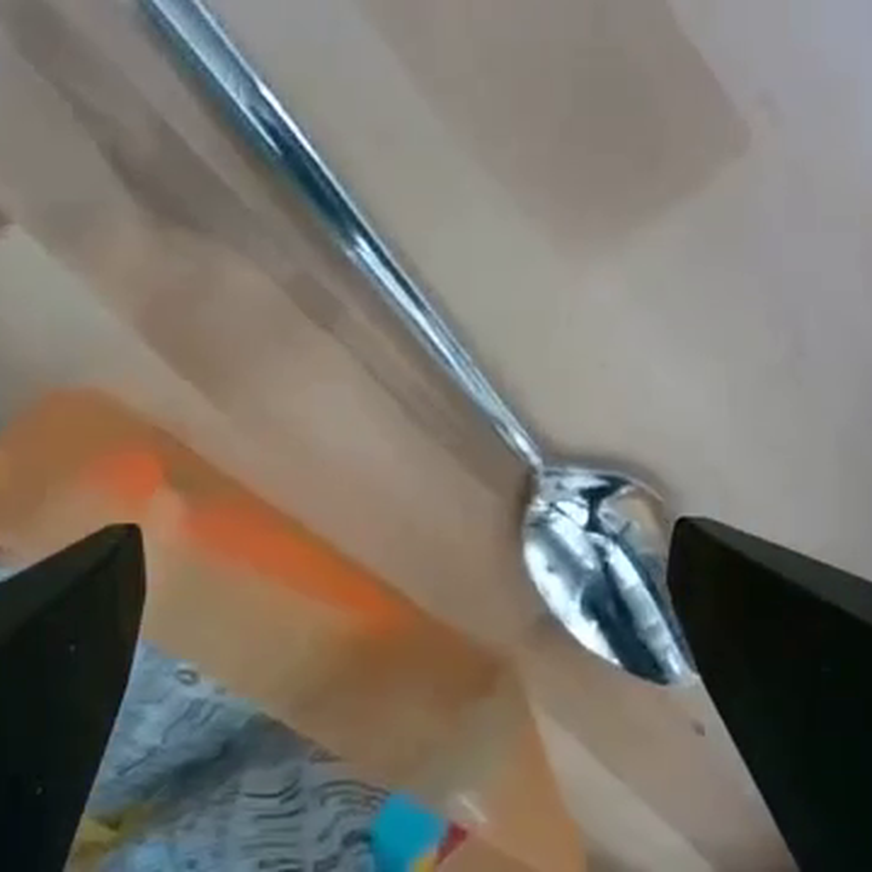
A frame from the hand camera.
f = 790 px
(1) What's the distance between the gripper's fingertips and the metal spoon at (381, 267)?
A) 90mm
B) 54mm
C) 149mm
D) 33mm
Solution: A
